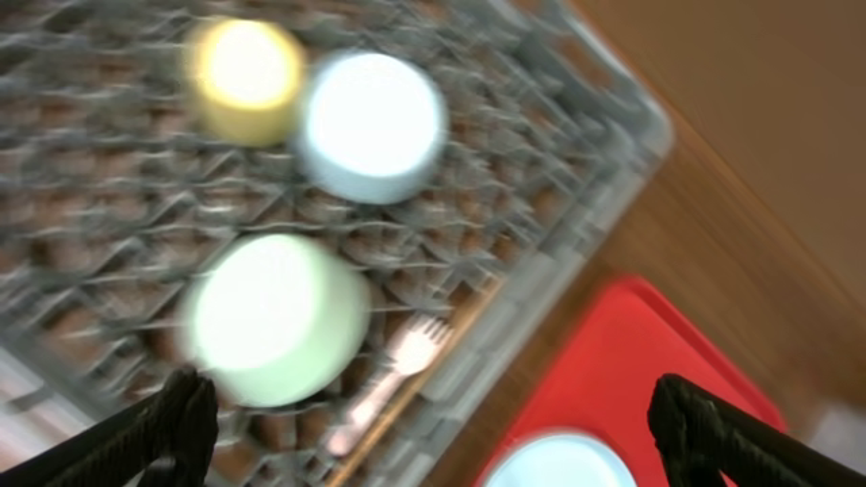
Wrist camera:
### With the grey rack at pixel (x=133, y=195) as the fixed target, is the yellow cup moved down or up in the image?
down

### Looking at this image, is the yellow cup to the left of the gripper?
yes

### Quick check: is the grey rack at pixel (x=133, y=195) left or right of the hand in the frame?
left

